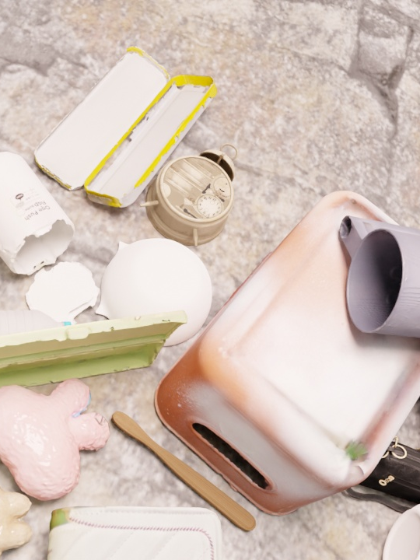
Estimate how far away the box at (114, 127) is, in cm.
78.5
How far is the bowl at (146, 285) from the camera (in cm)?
70.9
